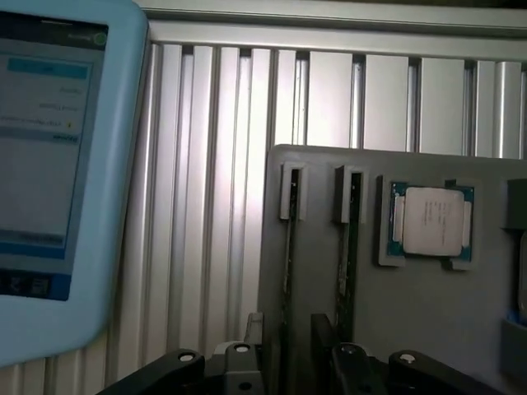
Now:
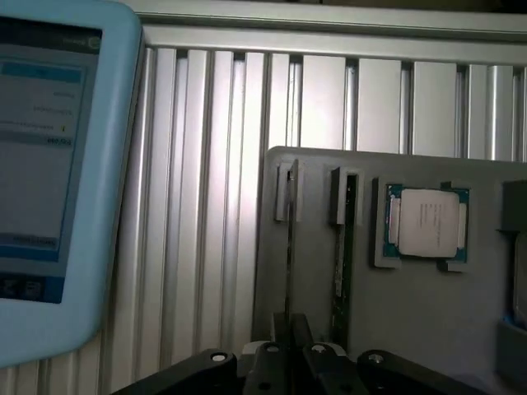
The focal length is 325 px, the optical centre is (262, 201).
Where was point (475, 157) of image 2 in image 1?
[482, 155]
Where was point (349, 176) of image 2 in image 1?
[353, 174]
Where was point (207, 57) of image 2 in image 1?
[213, 53]
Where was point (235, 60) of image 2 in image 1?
[241, 56]
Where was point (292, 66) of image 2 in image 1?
[299, 62]
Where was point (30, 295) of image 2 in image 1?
[37, 293]
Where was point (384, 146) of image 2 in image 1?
[391, 144]
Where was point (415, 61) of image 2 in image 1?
[423, 57]
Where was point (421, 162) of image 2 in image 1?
[425, 160]
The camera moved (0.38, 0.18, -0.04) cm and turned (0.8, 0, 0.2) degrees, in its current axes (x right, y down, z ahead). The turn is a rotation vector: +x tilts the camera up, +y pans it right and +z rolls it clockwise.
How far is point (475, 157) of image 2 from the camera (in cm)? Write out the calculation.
In image 1: (482, 155)
Lens distortion: small
Without the rotation = (482, 155) rotated by (-0.8, 0, -0.2) degrees = (481, 159)
Disparity in x = 481 − 475 = 6 px, too small to triangulate
Depth by eye ≈ 22.6 cm
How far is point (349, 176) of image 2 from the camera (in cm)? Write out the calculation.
In image 1: (353, 174)
Lens distortion: small
Without the rotation = (353, 174) rotated by (-0.8, 0, -0.2) degrees = (353, 178)
Disparity in x = 353 − 349 = 4 px, too small to triangulate
Depth by eye ≈ 19.7 cm
